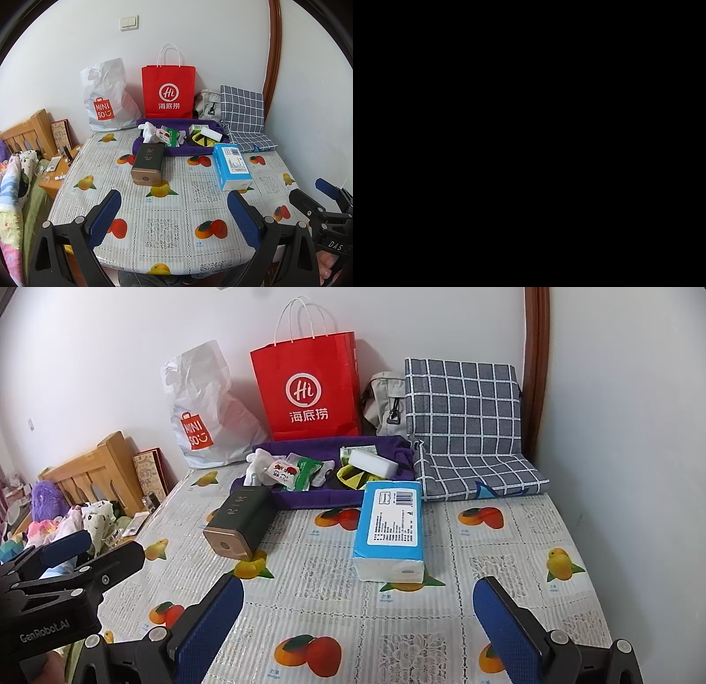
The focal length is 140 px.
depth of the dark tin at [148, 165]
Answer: 0.359 m
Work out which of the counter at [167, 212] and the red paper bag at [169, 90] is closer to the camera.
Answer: the counter
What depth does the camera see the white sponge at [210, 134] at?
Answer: 0.488 m
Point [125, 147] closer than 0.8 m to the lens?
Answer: yep
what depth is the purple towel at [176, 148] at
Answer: 0.459 m
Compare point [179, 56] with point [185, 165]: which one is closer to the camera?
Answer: point [185, 165]
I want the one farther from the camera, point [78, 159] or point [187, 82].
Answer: point [187, 82]
